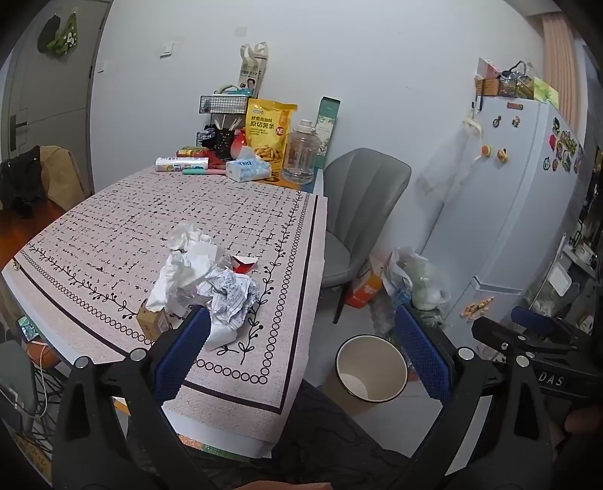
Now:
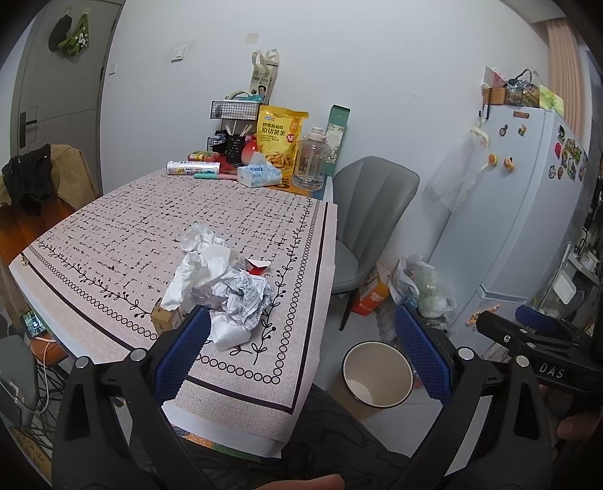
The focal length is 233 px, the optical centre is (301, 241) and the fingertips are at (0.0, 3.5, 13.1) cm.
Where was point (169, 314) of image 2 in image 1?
[155, 315]
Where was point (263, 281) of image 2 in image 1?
[247, 280]
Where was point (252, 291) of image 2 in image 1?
[236, 290]
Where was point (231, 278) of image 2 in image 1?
[215, 277]
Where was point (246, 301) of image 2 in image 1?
[230, 301]
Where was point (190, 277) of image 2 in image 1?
[174, 277]
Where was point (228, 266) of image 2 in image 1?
[213, 264]
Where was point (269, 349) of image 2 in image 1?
[256, 349]
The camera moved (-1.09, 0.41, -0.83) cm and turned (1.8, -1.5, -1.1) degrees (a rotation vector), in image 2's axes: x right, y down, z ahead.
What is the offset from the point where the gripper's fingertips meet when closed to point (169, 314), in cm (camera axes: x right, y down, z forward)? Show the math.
In image 1: (155, 315)
Lens distortion: too large to triangulate
Depth by eye ≈ 22.3 cm
Right of the camera ≈ -14.8 cm
Down from the camera ≈ 8.2 cm
Offset = (right, down, depth) - fingertips = (-14.8, 8.2, 22.3) - (0.0, 3.5, 13.1) = (-14.8, 4.7, 9.2) cm
Between the fingers? no
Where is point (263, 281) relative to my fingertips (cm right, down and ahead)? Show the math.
In image 1: (247, 280)
Lens distortion: small
Without the rotation = (247, 280) rotated by (-1.8, 1.5, 1.1) degrees = (252, 286)
Disparity in x = 252 - 263 = -11 px
Pixels from centre = 252 - 301 = -49 px
Depth = (focal length * move right - pixels from centre * move ahead) / disparity = (233 * (-1.09) - (-49) * (-0.83)) / (-11) = (-253.97 - 40.67) / (-11) = -294.64 / (-11) = 26.8 cm
Right of the camera = (x - centre x) * depth / focal length = (263 - 301) * 26.8 / 233 = -4.4 cm
Down from the camera = (y - centre y) * depth / focal length = (281 - 241) * 26.8 / 233 = 4.6 cm
Offset = (right, down, depth) - fingertips = (-4.4, 4.6, 26.8) - (0.0, 3.5, 13.1) = (-4.4, 1.1, 13.7) cm
Between the fingers? no
